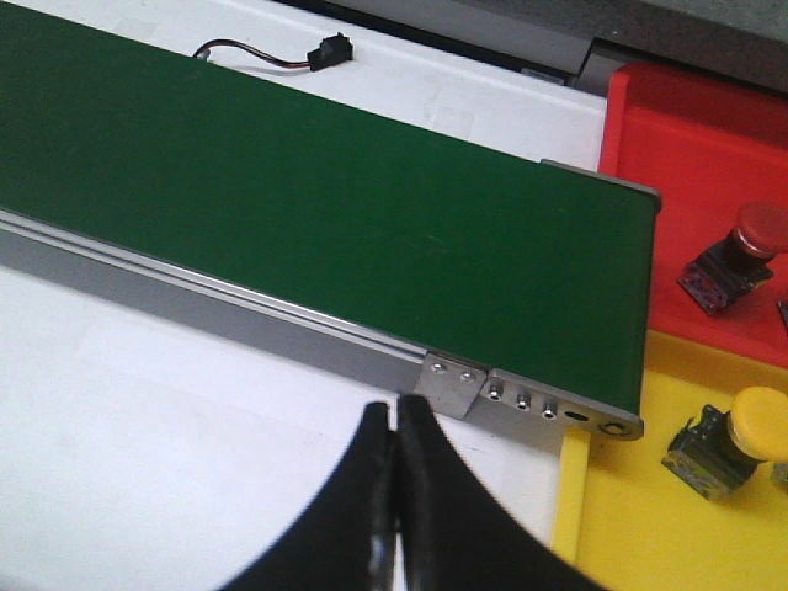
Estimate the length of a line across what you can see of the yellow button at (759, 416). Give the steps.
Physical size ≈ 3.6 cm
Opposite edges: (759, 387), (759, 458)
Size in the image = 458 − 387 = 71 px
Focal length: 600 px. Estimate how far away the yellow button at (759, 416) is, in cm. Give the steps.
Depth = focal length × physical size ÷ size in the image = 600 × 3.6 ÷ 71 = 30.4 cm
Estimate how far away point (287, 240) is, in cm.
33.6
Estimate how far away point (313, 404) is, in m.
0.361
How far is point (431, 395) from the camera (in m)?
0.347
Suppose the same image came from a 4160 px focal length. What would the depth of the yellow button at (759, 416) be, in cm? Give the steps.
Depth = focal length × physical size ÷ size in the image = 4160 × 3.6 ÷ 71 = 210.9 cm
